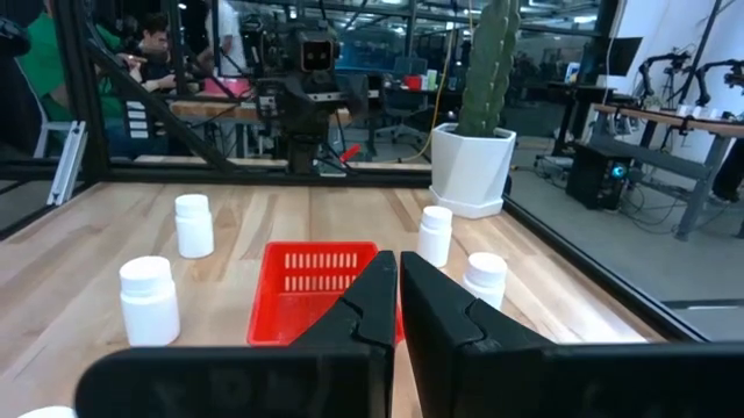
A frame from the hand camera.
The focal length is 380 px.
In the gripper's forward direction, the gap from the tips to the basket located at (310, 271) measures 25.4 cm.
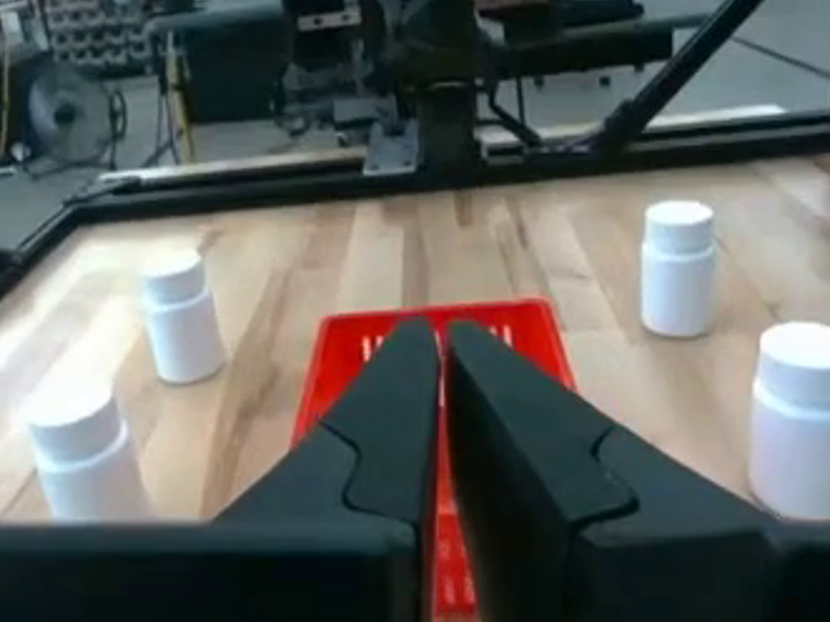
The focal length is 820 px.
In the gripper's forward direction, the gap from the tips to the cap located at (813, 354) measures 13.9 cm.
